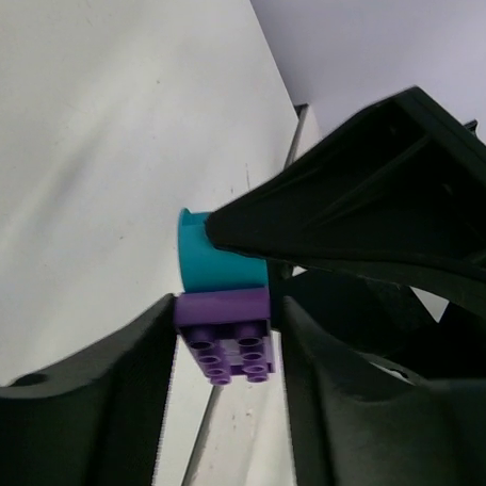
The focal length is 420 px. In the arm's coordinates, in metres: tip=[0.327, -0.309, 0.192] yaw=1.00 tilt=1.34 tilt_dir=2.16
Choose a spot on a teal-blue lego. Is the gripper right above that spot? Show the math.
Teal-blue lego: pixel (210, 270)
Spot straight below the gripper: (226, 301)
Offset right in the image ≈ -0.014 m
Offset up in the image ≈ 0.009 m
Image right, in the arm's axes = (cos(yaw), sin(yaw)) = (cos(1.00), sin(1.00)) = (0.540, 0.841)
Image up, in the arm's axes = (-sin(yaw), cos(yaw)) = (-0.841, 0.540)
Move = offset right × image right + offset up × image up = -0.014 × (0.540, 0.841) + 0.009 × (-0.841, 0.540) = (-0.015, -0.007) m
Goal = tip + move = (0.327, -0.309) + (-0.015, -0.007) = (0.312, -0.316) m
Distance to move = √((-0.015)² + (-0.007)²) = 0.017 m
Lined up (within 0.02 m)? 0.017 < 0.02, so yes
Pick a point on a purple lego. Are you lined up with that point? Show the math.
Purple lego: pixel (222, 326)
Spot straight below the gripper: (226, 301)
Offset right in the image ≈ -0.017 m
Offset up in the image ≈ -0.010 m
Image right, in the arm's axes = (cos(yaw), sin(yaw)) = (cos(1.00), sin(1.00)) = (0.540, 0.841)
Image up, in the arm's axes = (-sin(yaw), cos(yaw)) = (-0.841, 0.540)
Move = offset right × image right + offset up × image up = -0.017 × (0.540, 0.841) + (-0.010) × (-0.841, 0.540) = (-0.001, -0.020) m
Goal = tip + move = (0.327, -0.309) + (-0.001, -0.020) = (0.326, -0.329) m
Distance to move = √((-0.001)² + (-0.020)²) = 0.02002 m
Lined up (within 0.02 m)? 0.02002 ≥ 0.02, so no
